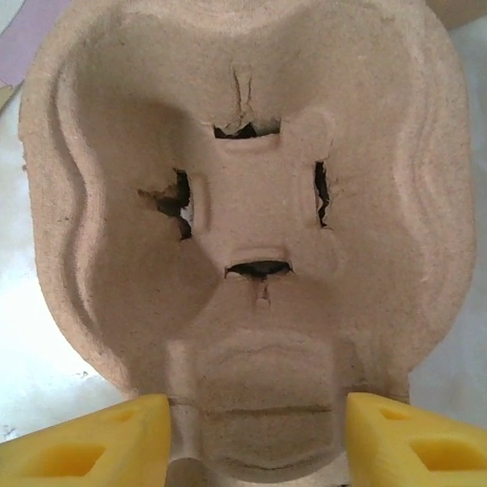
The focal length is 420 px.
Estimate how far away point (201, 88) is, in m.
0.118
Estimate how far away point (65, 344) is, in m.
0.181
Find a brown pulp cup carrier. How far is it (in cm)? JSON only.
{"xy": [249, 168], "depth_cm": 13.5}
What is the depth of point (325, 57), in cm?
11.0
